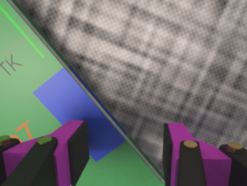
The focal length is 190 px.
Query: please estimate depth for the spot at 143,5
[inches] Leave out the unit.
Result: 3.6
Query: What is the depth value of the book seen at 28,93 (inches)? Leave out the unit.
Result: 3.9
Query: I need to know if the spot at 204,12 is closer than 2 inches to the camera. (yes/no)
Result: no
Query: What's the camera depth reading for the spot at 133,104 (inches)? Leave out the unit.
Result: 4.1
Query: Find the depth of the spot at 51,120. [inches] Leave out the unit.
Result: 4.0
Query: distance camera the spot at 160,22
[inches] Leave out the unit.
Result: 3.6
